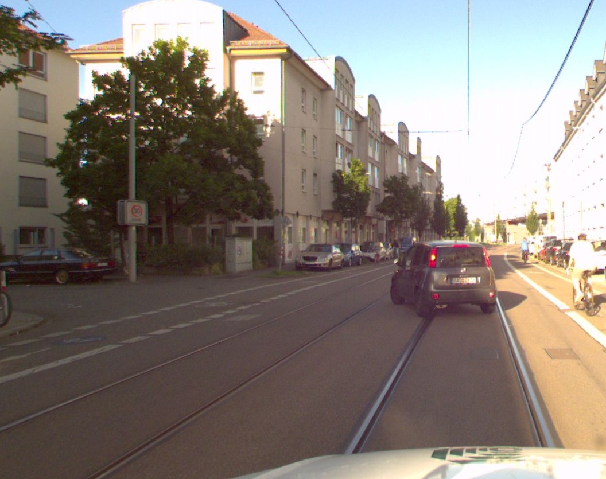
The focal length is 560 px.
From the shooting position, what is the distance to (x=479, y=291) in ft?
34.0

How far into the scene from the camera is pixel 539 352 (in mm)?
6845

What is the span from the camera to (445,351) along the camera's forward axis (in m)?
7.31

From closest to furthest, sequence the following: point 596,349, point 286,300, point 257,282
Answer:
1. point 596,349
2. point 286,300
3. point 257,282

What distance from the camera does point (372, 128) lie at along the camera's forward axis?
2146 inches

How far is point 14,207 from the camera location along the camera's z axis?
40895mm

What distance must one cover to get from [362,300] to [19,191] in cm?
3279

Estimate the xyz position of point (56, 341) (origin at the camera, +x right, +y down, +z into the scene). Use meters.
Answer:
(-3.63, 1.58, 10.35)

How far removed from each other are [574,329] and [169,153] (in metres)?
24.6

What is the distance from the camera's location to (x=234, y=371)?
282 inches

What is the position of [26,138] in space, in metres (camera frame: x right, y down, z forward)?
(-16.33, -6.29, 41.78)

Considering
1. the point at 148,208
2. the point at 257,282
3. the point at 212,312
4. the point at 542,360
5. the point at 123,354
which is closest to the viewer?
the point at 542,360

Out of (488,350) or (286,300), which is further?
(286,300)

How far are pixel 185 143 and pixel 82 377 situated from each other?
1121 inches

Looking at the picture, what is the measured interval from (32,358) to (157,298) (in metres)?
8.13

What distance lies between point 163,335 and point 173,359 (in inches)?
88.9

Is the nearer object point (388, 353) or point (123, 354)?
point (388, 353)

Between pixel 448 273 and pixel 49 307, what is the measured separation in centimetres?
1028

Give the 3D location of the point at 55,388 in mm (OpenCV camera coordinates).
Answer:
(-2453, 1557, 6972)

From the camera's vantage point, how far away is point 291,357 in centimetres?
771

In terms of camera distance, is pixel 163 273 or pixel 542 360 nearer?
pixel 542 360

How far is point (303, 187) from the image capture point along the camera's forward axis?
130 feet

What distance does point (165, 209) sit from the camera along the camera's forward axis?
3111cm
